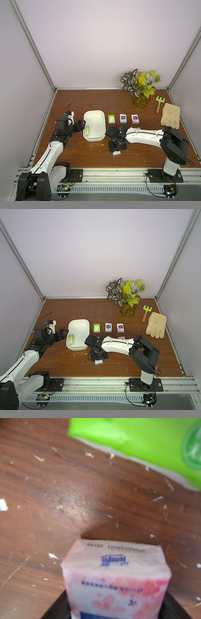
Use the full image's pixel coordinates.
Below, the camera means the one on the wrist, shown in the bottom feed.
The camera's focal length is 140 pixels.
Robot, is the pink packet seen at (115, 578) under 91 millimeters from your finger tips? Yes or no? yes
